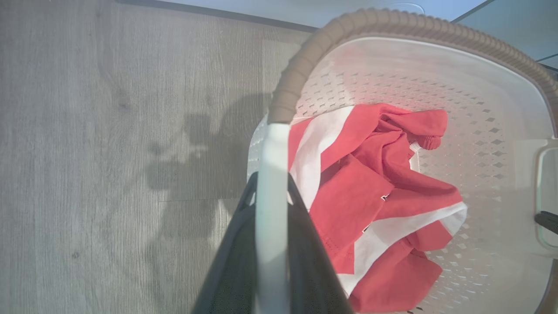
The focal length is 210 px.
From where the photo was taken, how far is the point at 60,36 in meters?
0.339

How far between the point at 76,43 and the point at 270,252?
488 millimetres

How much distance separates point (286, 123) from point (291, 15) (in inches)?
14.95

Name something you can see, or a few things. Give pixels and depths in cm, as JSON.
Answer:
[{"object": "white loop handle", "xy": [272, 148], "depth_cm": 8.1}]

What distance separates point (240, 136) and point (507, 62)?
35.2cm

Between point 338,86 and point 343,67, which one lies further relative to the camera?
point 338,86

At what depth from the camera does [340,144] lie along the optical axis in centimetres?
19.5

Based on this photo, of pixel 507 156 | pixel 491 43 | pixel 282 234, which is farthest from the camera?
pixel 507 156

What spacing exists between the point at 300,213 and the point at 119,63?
1.438 ft

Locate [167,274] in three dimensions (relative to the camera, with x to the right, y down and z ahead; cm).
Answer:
(-18.7, 21.0, 35.6)

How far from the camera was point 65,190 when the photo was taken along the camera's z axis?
32.7cm

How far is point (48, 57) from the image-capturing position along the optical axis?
1.094 ft

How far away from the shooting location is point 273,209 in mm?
73

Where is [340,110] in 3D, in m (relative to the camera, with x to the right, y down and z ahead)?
(0.060, -0.039, 0.207)

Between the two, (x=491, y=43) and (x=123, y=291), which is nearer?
(x=491, y=43)

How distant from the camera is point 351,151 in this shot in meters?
0.197

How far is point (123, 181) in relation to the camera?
0.350 m

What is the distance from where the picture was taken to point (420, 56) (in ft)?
0.454
